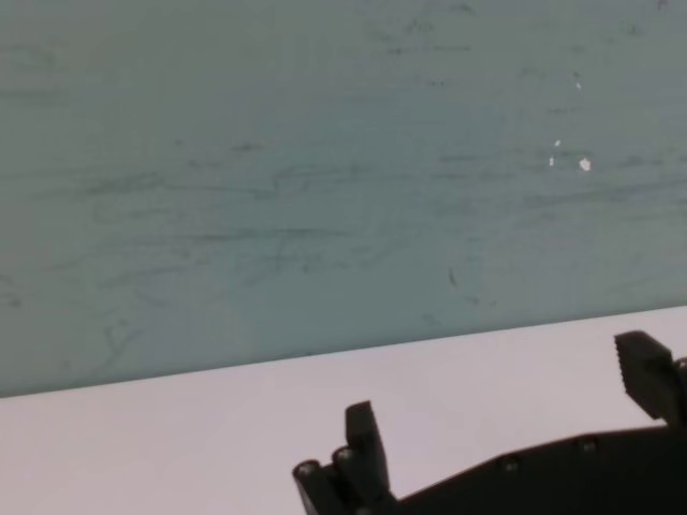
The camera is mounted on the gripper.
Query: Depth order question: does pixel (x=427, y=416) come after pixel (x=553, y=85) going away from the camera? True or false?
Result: false
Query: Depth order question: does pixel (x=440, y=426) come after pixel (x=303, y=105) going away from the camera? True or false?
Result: false
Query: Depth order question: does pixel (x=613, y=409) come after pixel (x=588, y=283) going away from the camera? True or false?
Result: false
